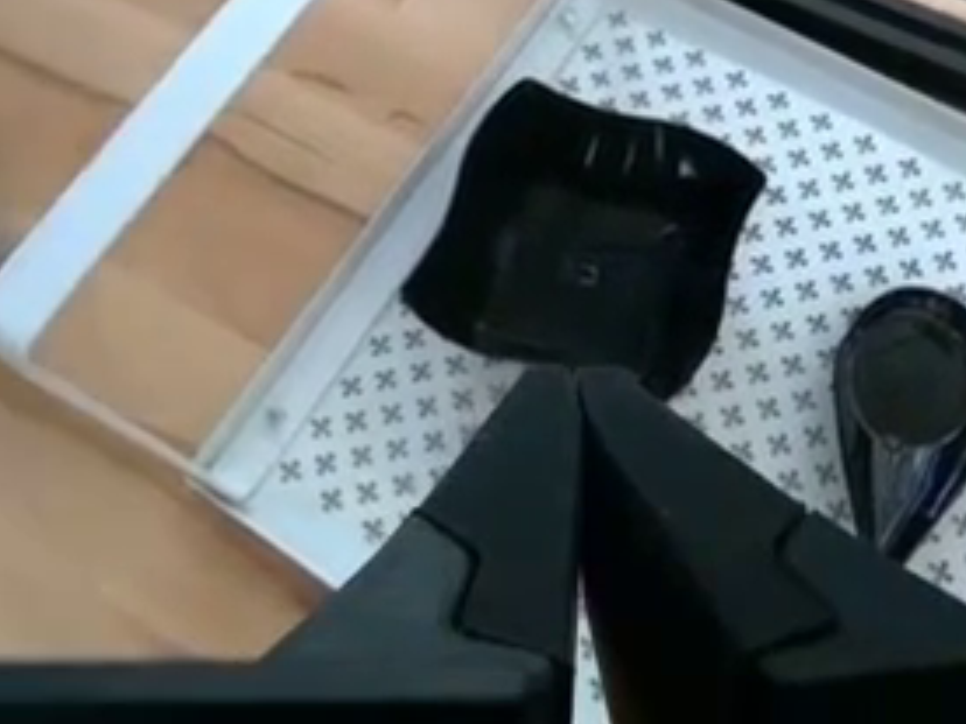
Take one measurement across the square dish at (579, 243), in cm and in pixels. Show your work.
Actual span ~ 8.8 cm
Edges: (452, 199), (725, 285)
Apparent span = sqrt((725 - 452)**2 + (285 - 199)**2) = 286 px
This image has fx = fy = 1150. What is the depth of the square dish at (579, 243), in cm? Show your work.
Distance from the camera = focal length * actual span / apparent span = 1150 * 8.8 / 286 = 35.4 cm
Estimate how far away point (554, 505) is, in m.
0.08
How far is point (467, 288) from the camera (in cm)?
35.8
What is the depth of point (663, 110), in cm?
39.1
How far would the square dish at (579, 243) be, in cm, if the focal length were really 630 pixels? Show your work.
Distance from the camera = focal length * actual span / apparent span = 630 * 8.8 / 286 = 19.4 cm
